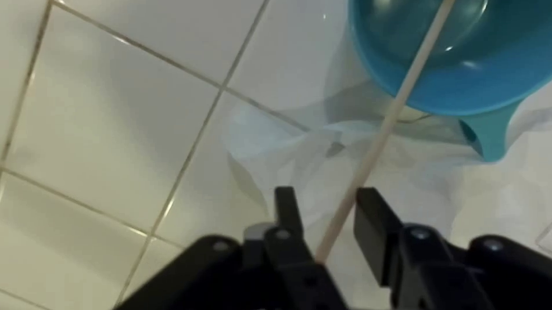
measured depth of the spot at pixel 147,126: 25.1 cm
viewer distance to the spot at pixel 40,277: 28.9 cm
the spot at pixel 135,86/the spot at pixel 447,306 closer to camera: The spot at pixel 447,306
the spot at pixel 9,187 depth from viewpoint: 26.4 cm
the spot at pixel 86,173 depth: 26.1 cm
